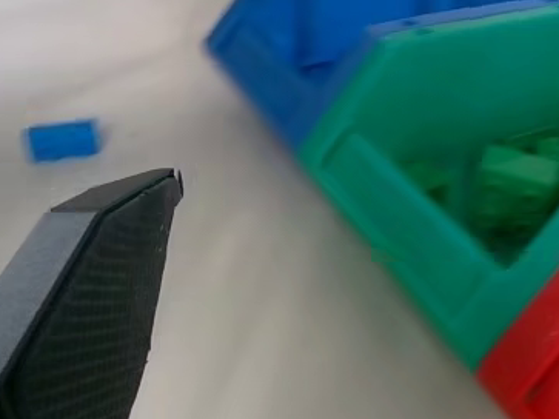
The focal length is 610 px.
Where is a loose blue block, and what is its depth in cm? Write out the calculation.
Location: (63, 139)
Edges: (25, 146), (102, 136)
Apparent span = √((102 - 25)² + (146 - 136)²) = 78 px
Physical span ≈ 3.5 cm
Distance from the camera = focal length · physical span / apparent span = 610 · 3.5 / 78 = 27.4 cm
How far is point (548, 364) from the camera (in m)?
0.167
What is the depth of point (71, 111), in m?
0.329
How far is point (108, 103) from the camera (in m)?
0.340
